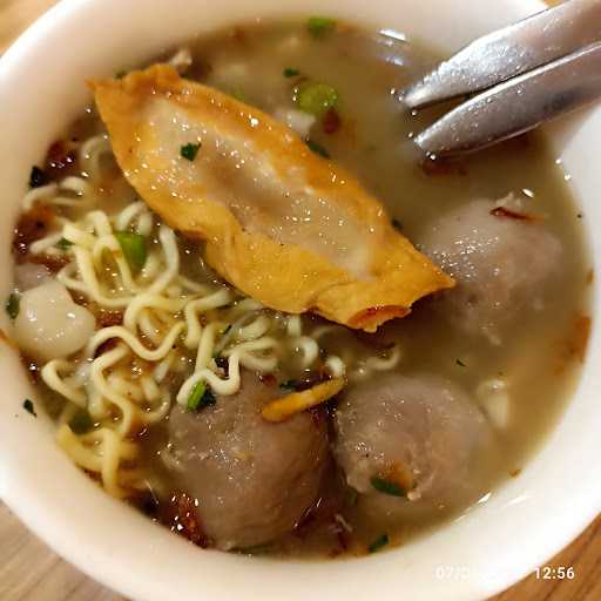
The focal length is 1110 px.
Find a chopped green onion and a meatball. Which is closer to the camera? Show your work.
Chopped green onion: pixel (316, 98), depth ≈ 24.7 cm
Meatball: pixel (248, 465), depth ≈ 20.8 cm
Depths: 20.8 < 24.7
Closer: meatball
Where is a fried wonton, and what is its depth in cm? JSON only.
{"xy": [262, 202], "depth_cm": 22.7}
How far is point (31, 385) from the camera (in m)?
0.216
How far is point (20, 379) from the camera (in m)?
0.213
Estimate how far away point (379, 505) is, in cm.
21.7
